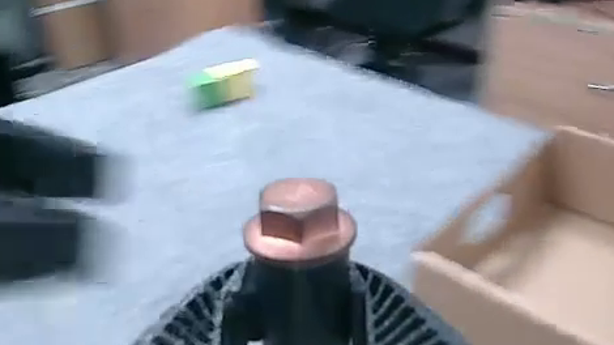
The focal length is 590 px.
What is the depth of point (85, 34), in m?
2.322
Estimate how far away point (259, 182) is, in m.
0.488
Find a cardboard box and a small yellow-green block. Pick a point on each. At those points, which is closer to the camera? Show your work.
Cardboard box: pixel (610, 289), depth ≈ 36.6 cm
Small yellow-green block: pixel (218, 85), depth ≈ 60.7 cm
Compare the depths: 36.6 < 60.7
Closer to the camera: cardboard box
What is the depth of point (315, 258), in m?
0.112
